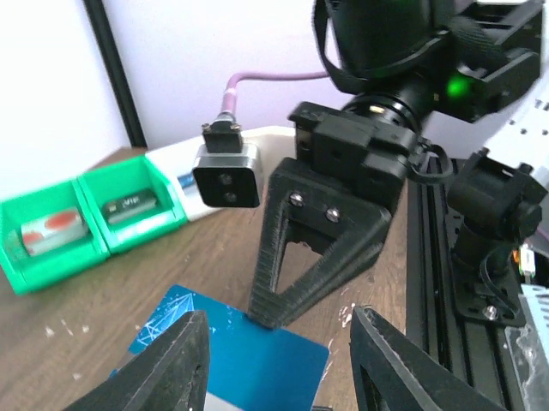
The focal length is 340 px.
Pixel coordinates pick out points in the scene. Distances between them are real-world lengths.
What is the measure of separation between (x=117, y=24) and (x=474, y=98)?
80.3 cm

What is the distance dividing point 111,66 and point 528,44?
2.710 feet

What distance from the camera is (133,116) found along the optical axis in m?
0.864

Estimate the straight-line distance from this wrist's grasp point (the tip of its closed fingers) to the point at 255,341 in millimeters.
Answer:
60

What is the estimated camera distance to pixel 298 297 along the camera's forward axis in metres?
0.154

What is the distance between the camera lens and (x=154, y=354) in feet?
0.218

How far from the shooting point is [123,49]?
0.782 m

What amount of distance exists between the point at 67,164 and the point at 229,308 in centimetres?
73.4

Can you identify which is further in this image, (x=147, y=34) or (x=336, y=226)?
(x=147, y=34)

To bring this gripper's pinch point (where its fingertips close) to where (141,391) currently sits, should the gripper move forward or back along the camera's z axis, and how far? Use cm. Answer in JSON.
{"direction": "back", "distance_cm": 4.1}

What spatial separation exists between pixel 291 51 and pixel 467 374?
0.600 m

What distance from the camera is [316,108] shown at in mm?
173

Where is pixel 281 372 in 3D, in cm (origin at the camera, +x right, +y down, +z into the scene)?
(0.2, 6.9, 14.0)

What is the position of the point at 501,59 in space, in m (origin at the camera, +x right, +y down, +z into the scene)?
(0.143, -0.095, 0.212)

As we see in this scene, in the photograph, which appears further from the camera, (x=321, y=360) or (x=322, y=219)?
(x=322, y=219)

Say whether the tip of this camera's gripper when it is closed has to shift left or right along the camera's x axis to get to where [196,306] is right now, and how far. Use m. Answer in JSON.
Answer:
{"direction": "left", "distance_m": 0.040}

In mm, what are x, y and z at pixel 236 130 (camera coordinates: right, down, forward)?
(-25, -47, 203)

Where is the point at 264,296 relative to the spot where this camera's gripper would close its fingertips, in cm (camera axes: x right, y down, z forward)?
(-0.7, 0.6, 6.1)

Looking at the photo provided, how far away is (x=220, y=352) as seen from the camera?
147 millimetres

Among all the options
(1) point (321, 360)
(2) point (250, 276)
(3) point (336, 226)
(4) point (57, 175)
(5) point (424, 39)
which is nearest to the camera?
(1) point (321, 360)

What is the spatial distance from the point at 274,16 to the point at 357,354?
682 millimetres

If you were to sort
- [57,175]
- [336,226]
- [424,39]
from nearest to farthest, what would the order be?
[336,226], [424,39], [57,175]

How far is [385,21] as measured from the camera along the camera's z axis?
0.180 meters

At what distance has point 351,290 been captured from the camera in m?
0.429

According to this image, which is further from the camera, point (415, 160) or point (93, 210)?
point (93, 210)

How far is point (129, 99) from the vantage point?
840 mm

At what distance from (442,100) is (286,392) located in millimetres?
216
